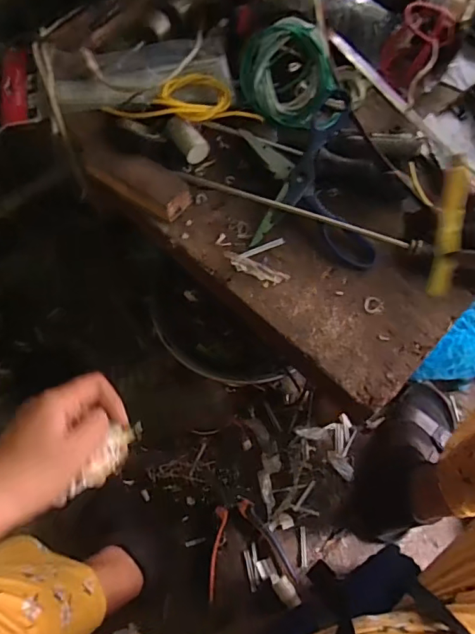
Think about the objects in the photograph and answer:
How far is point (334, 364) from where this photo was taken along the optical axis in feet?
1.576

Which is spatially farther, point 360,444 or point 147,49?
point 360,444

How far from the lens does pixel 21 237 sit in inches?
32.11

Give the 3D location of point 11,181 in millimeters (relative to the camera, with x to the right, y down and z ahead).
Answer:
(-378, -228, 801)

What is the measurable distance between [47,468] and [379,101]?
1.760 feet

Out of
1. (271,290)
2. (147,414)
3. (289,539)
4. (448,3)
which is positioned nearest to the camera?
(271,290)

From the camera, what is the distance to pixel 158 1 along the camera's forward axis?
1.977 ft

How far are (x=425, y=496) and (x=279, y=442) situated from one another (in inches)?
8.81

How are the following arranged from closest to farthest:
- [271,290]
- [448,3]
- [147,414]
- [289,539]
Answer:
[271,290]
[448,3]
[289,539]
[147,414]

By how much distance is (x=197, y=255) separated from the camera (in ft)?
1.723

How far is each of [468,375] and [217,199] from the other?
49.0 cm

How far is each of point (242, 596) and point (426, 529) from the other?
29.2 centimetres

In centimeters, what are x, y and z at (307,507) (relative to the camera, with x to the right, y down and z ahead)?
(10.7, 29.1, 73.0)

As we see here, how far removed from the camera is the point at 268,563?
2.300 feet

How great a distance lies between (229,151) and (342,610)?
1.693ft

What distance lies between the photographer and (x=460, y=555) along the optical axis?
44.0 cm

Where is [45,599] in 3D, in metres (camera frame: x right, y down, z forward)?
(-0.180, 0.265, 0.448)

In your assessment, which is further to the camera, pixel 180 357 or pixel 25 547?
pixel 180 357

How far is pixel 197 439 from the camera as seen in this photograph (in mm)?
771

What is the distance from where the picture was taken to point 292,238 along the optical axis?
52.3 cm

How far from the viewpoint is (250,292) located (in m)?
0.507

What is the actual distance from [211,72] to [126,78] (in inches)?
3.91
